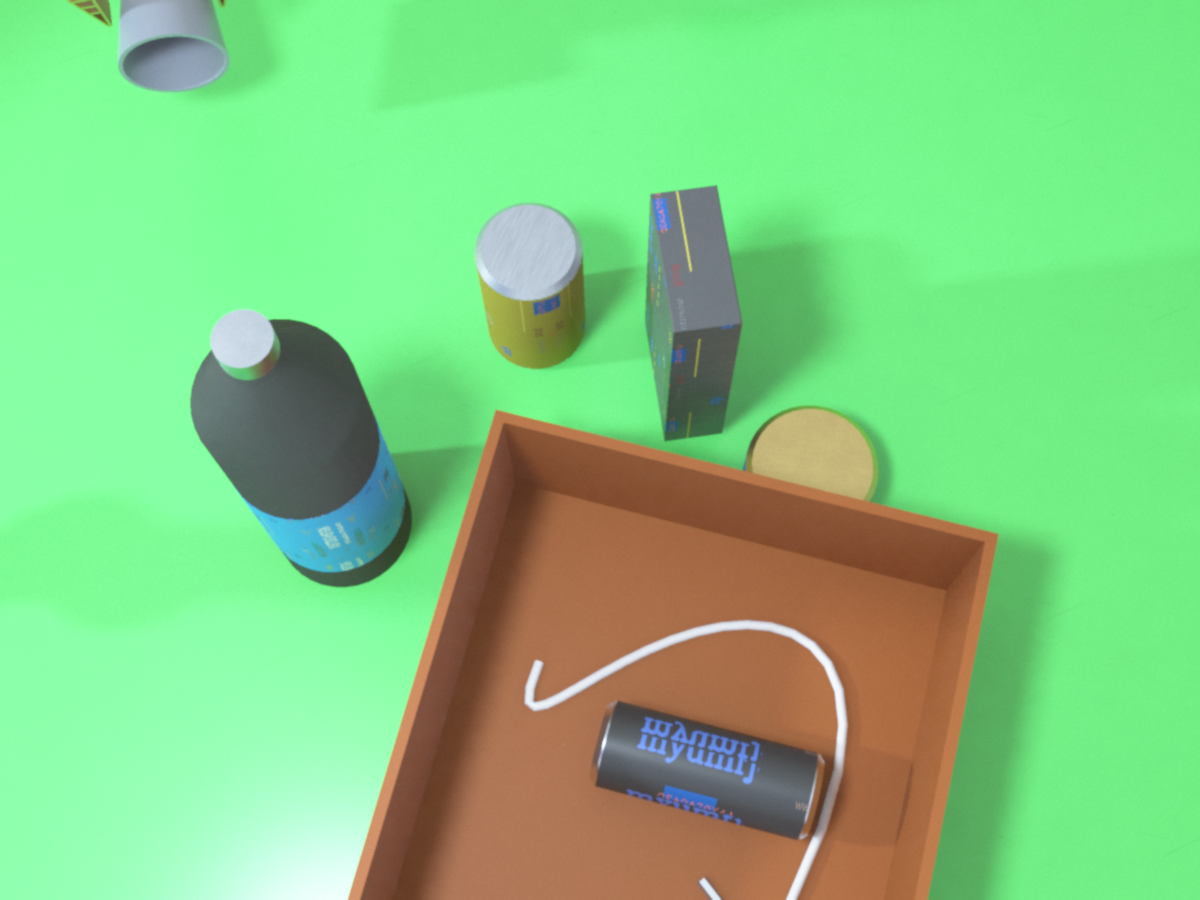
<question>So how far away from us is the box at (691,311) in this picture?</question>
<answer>91.5 centimeters</answer>
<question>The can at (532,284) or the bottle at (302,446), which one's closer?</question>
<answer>the bottle</answer>
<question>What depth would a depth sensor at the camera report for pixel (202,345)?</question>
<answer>111.4 centimeters</answer>
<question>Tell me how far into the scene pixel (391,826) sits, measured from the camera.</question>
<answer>92.4 centimeters</answer>
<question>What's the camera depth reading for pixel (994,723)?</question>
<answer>102.7 centimeters</answer>
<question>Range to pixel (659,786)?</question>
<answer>96.9 centimeters</answer>
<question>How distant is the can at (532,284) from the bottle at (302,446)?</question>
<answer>21.9 centimeters</answer>
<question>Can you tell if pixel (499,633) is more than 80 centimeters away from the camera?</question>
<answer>yep</answer>
